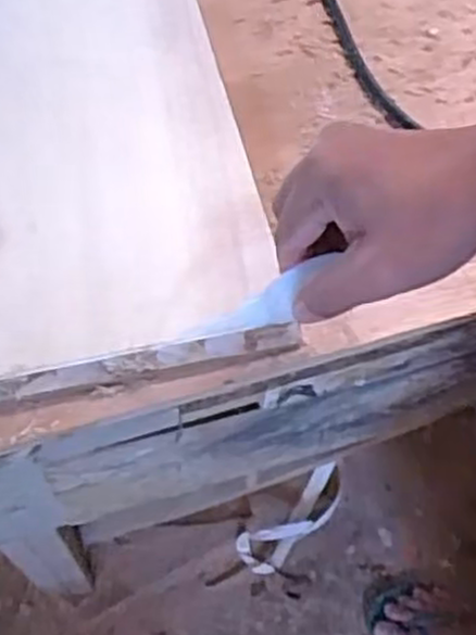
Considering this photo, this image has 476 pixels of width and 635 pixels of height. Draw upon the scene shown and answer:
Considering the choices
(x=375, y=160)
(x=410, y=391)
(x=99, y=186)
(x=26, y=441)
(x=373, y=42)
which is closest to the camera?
(x=375, y=160)

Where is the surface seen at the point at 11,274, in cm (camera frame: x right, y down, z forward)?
(-14.3, -2.7, 51.6)

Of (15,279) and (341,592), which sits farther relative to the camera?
(341,592)

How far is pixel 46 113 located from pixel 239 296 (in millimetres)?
203

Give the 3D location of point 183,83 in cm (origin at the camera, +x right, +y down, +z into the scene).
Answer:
(-3.9, -16.9, 58.9)

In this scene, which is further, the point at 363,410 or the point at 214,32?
the point at 363,410

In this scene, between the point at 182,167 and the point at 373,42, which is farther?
the point at 373,42

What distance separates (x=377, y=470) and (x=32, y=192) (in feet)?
3.139

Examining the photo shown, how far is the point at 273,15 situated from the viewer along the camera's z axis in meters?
0.649

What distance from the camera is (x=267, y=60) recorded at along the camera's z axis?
631mm

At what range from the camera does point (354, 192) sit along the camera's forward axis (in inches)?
15.35

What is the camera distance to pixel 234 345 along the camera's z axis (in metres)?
0.507

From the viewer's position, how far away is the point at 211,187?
55.3 cm

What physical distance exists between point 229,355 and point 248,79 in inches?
9.06

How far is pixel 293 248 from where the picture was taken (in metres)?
0.434

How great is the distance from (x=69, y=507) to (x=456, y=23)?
51.5cm

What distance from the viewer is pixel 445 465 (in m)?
1.388

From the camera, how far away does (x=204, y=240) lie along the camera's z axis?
535 mm

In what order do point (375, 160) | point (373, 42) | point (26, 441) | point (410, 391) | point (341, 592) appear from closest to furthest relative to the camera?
point (375, 160) → point (26, 441) → point (373, 42) → point (410, 391) → point (341, 592)

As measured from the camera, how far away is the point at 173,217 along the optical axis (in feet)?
1.783

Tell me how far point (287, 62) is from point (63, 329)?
27.8cm

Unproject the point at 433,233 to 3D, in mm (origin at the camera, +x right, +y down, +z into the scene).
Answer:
(88, -38, 384)

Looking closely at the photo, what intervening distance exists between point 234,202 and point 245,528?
806 mm
